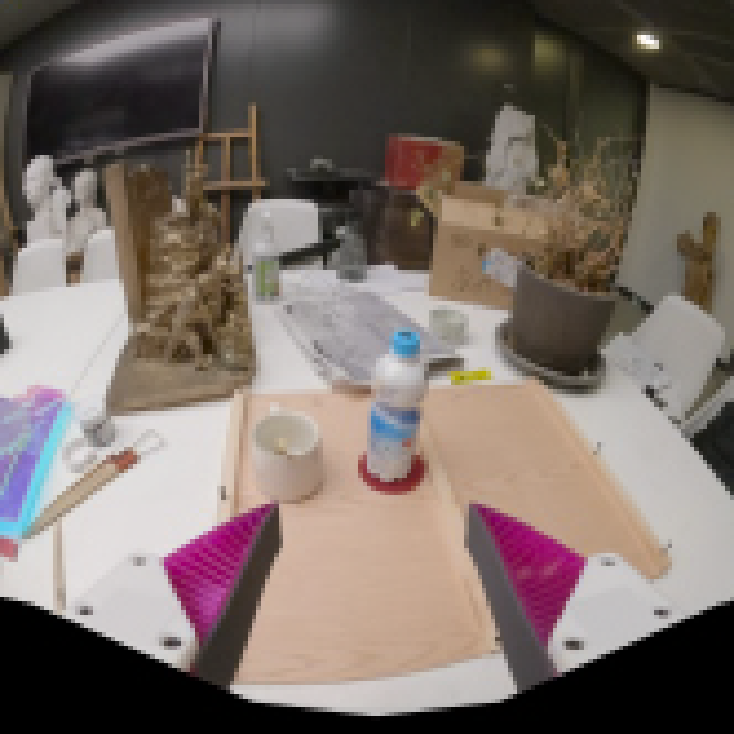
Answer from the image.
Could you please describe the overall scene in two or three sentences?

A gripper faces a white table with a wooden board on it, holding a mug and a plastic bottle. Around the board are a sculpture, a potted dried plant, papers, a cardboard box and some tools. White chairs, an easel, pale statues and a large screen on a dark wall are in the background.

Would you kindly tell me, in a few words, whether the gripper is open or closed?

It is open.

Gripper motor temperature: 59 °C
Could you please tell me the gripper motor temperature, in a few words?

59 °C

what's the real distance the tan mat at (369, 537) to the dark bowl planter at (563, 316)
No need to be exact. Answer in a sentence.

That's roughly 529 mm.

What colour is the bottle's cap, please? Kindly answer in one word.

Blue

